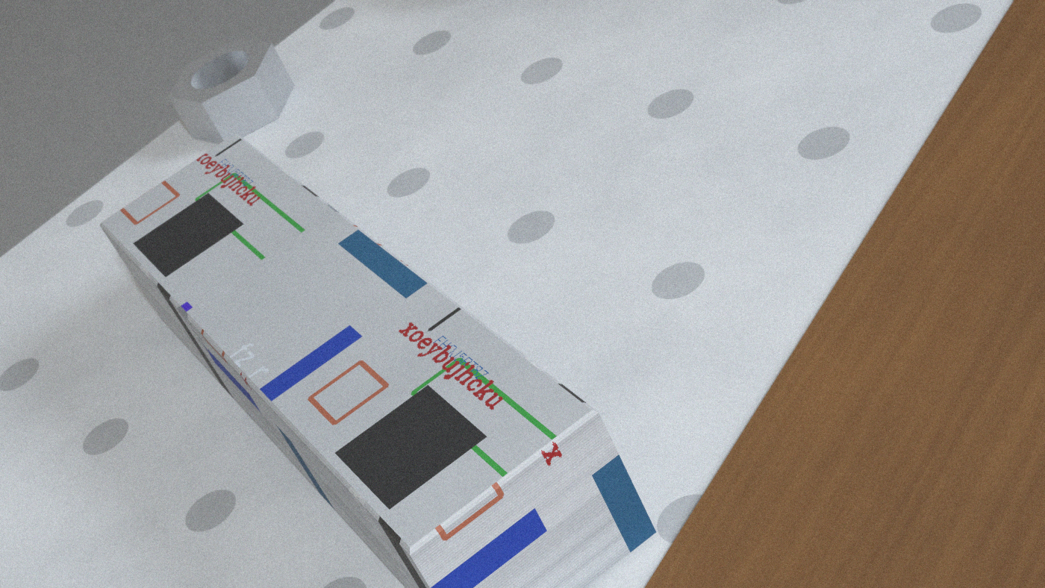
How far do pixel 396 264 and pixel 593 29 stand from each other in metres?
0.153

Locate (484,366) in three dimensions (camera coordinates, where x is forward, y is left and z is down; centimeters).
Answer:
(34.9, 0.8, 1.5)

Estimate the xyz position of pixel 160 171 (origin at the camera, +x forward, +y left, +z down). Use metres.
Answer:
(0.550, 0.115, -0.039)

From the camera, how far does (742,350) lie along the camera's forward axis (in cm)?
37.9

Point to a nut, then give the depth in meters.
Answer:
(232, 90), 0.538 meters

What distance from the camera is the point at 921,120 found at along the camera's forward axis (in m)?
0.419

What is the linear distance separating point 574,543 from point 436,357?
5.0cm

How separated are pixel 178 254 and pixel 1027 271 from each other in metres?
0.203

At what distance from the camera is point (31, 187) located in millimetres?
2590

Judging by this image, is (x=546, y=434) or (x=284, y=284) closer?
(x=546, y=434)

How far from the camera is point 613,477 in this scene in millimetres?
334

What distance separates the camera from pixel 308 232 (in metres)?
0.415

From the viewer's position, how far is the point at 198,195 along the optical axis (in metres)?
0.450

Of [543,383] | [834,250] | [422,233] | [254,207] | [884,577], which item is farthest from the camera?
[422,233]

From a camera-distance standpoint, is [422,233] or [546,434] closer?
[546,434]

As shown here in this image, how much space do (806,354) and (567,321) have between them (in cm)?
6.6

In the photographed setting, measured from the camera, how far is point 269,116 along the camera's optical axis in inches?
21.48

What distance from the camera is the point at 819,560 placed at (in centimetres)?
32.3
